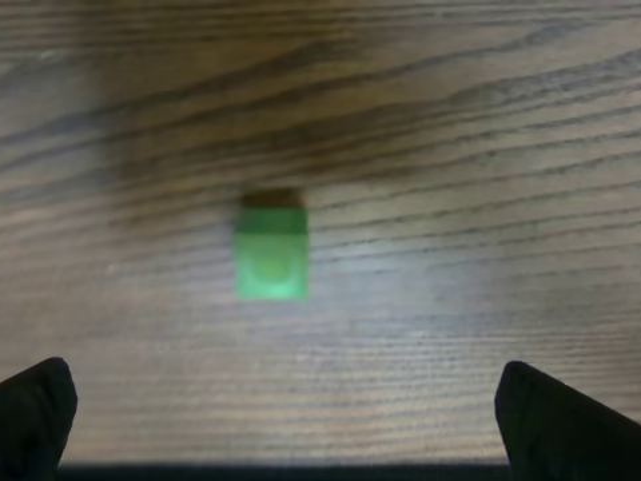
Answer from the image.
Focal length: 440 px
Query: Fingertips to the green cube: how far?
Result: Estimated at 59 millimeters.
